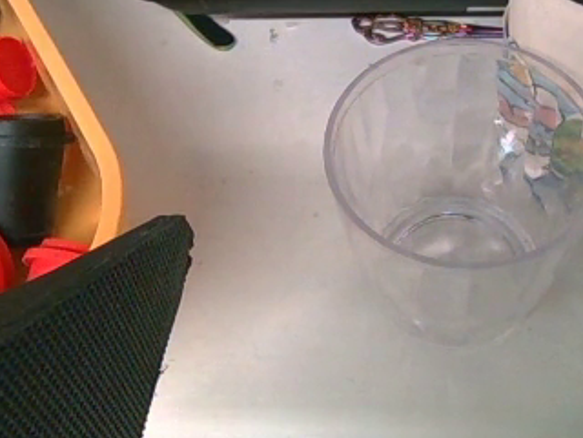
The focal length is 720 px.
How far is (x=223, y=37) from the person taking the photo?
31.5 cm

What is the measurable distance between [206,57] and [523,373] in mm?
184

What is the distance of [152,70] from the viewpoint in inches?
12.30

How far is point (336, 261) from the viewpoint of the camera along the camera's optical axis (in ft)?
0.828

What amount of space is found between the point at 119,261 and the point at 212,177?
0.159 metres

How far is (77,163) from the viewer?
270mm

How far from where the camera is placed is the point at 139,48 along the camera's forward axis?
32.0cm

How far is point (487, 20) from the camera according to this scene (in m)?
0.286

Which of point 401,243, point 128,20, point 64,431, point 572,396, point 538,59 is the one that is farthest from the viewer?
point 128,20

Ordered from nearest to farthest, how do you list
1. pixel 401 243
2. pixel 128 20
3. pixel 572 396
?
pixel 572 396 < pixel 401 243 < pixel 128 20

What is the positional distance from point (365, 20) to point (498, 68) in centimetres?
11.8

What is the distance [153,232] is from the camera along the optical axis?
0.450ft

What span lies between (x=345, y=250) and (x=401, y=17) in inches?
4.41

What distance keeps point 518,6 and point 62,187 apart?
171 millimetres

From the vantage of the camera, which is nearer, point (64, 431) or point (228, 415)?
point (64, 431)

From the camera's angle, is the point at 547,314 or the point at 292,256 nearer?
the point at 547,314

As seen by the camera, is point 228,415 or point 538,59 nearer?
point 538,59

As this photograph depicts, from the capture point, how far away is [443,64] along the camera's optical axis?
0.200m

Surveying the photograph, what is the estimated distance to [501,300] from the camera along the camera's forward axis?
0.619ft

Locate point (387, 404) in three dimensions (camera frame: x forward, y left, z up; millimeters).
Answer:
(224, -30, -57)

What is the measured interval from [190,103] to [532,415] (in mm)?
178

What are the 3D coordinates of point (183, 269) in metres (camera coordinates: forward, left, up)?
(0.154, 0.022, -0.010)

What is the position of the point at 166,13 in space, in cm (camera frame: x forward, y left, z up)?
(32.9, 5.6, 9.4)
